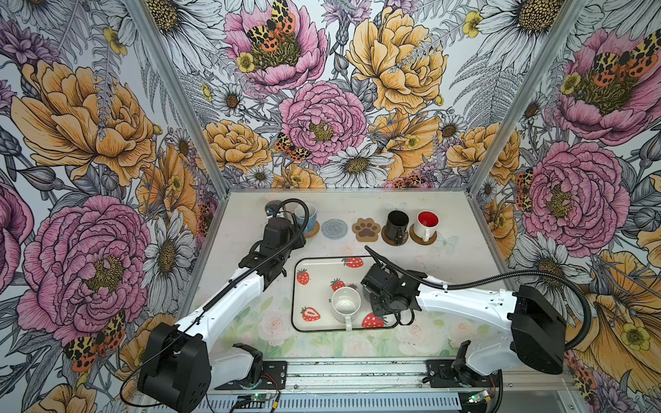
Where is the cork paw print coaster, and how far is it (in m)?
(366, 230), 1.098 m
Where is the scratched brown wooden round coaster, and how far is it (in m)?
(384, 231), 1.075 m
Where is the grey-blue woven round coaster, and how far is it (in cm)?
(333, 229), 109.4 cm
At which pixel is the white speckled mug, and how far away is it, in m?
(346, 301), 0.879 m
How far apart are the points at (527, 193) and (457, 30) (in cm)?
59.4
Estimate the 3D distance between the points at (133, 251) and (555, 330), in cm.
98.7
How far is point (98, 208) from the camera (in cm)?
62.0
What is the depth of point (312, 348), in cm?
80.1
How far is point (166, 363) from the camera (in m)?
0.432
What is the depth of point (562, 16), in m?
0.753
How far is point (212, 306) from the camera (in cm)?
47.8
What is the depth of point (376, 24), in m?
0.791
